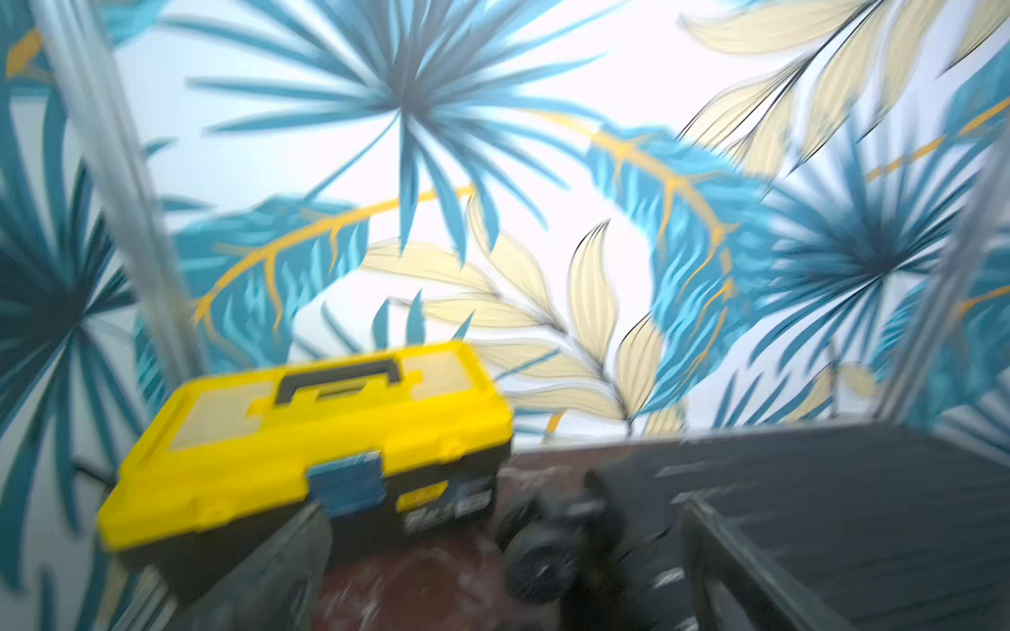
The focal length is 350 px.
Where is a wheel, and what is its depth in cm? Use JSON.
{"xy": [542, 553], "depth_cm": 22.1}
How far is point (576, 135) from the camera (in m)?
0.47
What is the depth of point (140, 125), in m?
0.39
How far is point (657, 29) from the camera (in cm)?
44.3
